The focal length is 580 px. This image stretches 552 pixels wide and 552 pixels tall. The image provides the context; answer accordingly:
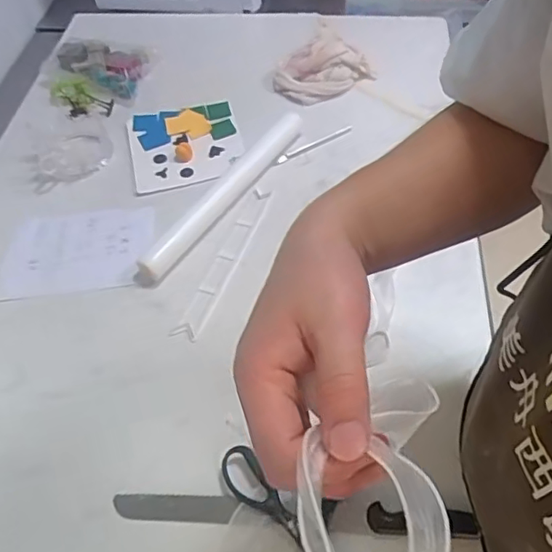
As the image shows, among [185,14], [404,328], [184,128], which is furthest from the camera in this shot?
[185,14]

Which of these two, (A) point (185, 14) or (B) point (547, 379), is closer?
(B) point (547, 379)

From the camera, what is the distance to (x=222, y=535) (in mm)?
578

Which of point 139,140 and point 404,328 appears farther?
point 139,140

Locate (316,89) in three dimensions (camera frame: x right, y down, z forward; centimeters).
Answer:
(6.8, -30.9, 93.1)

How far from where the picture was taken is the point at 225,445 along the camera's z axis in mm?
630

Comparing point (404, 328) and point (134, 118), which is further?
point (134, 118)

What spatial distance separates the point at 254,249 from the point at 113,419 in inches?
10.34

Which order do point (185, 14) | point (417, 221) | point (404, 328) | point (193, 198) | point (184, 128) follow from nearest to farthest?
point (417, 221) → point (404, 328) → point (193, 198) → point (184, 128) → point (185, 14)

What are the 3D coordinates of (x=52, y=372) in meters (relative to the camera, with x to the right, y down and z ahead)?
(-0.253, 0.107, 0.701)

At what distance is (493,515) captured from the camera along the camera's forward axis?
37.8cm

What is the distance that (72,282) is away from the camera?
775 mm

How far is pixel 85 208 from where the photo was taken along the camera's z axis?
0.842 meters

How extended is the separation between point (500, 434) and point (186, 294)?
1.522ft

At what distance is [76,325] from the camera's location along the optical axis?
2.426ft

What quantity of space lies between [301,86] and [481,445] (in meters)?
0.698

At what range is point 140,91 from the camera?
0.994 m

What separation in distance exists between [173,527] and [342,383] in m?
0.398

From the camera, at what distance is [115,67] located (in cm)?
97.5

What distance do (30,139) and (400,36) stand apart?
0.632 m

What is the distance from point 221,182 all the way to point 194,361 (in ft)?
0.919

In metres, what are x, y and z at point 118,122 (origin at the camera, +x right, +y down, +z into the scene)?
(-0.255, -0.251, 0.947)

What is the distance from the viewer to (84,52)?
1013 mm
